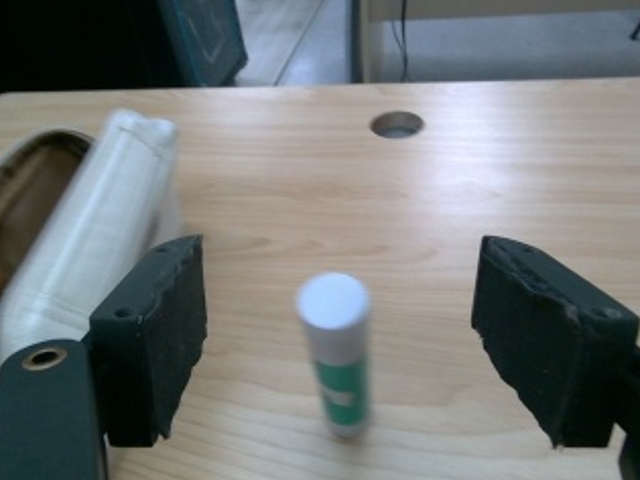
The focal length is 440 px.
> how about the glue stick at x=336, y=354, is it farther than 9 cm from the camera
yes
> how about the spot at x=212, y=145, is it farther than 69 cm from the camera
no
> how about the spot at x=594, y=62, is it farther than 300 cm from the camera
no
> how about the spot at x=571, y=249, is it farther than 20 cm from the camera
yes
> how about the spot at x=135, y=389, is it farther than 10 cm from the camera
no
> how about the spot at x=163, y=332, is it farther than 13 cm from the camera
no
